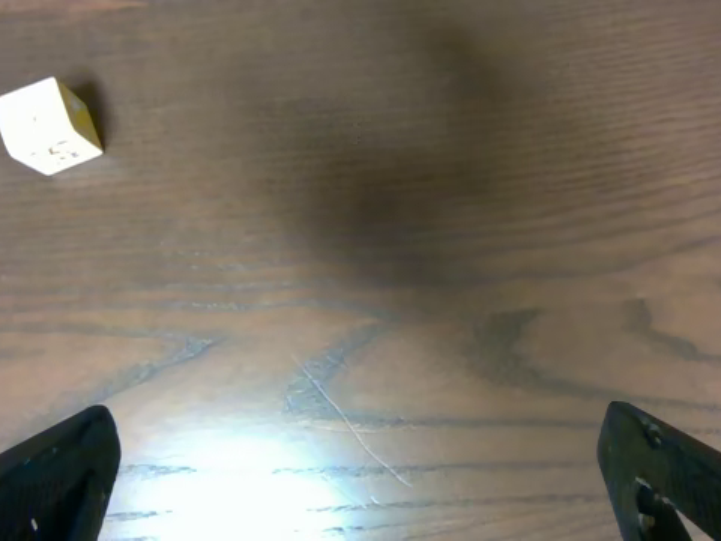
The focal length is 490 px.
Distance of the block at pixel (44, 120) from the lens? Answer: Its depth is about 21.9 centimeters.
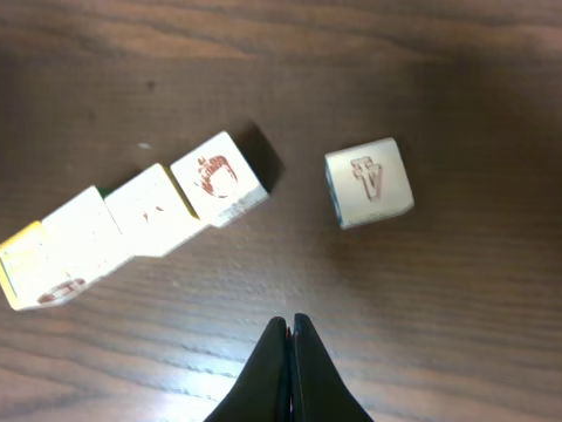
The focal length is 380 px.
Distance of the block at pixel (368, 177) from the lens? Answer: Its depth is about 15.7 centimeters.
